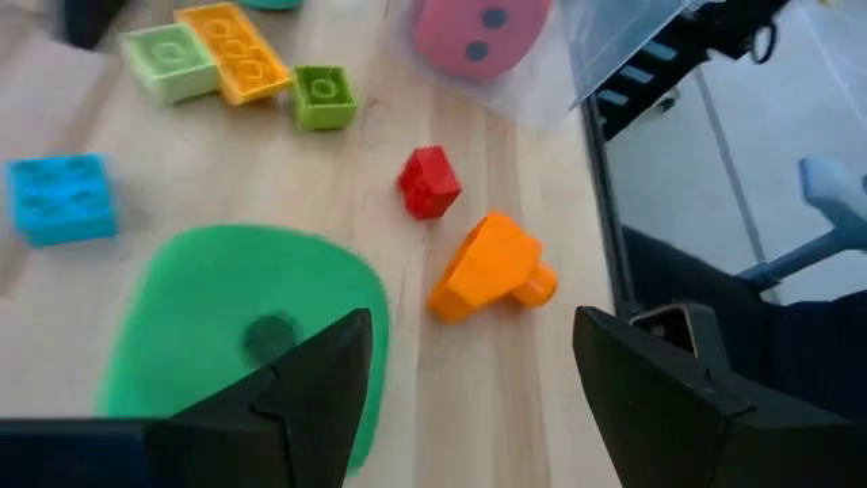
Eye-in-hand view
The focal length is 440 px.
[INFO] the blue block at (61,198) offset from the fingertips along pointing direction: 3.1 in
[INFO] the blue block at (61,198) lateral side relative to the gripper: Left
